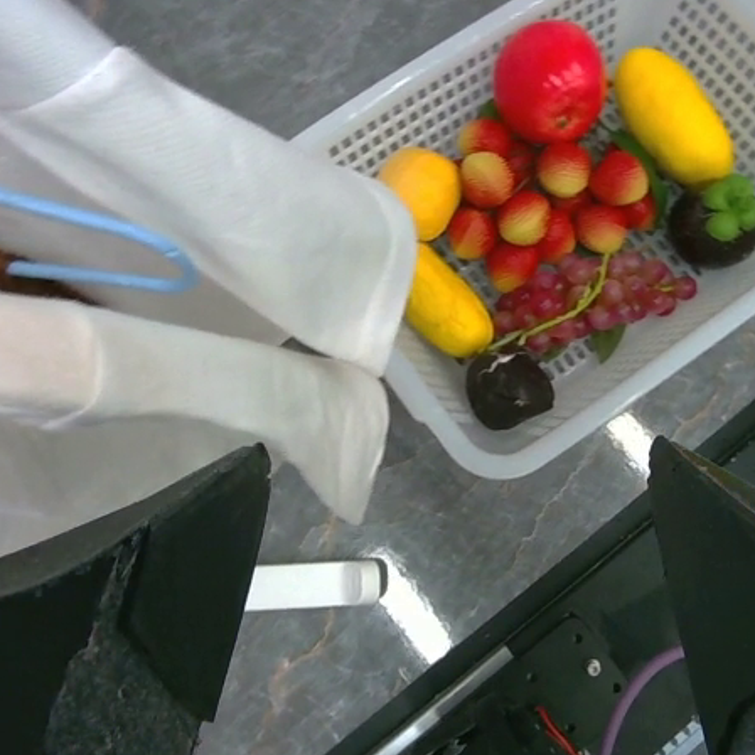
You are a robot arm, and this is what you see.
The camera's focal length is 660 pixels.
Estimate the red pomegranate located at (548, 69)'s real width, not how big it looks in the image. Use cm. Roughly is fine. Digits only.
8
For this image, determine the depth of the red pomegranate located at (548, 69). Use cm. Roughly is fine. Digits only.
43
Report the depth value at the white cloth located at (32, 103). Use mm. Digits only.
140
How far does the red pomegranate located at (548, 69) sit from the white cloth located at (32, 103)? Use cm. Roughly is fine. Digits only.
36
